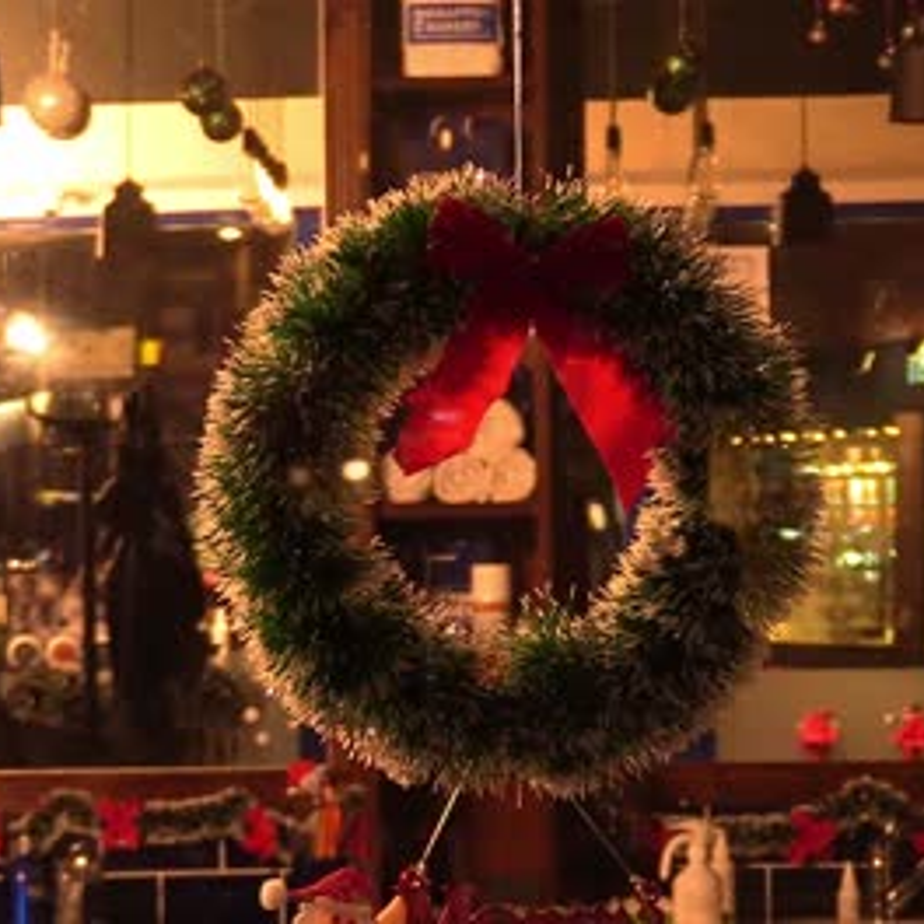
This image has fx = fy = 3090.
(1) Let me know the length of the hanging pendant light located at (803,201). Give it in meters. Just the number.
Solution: 0.16
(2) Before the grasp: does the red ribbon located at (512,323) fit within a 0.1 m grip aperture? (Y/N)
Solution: N.
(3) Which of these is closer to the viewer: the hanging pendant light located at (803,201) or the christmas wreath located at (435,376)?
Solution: christmas wreath
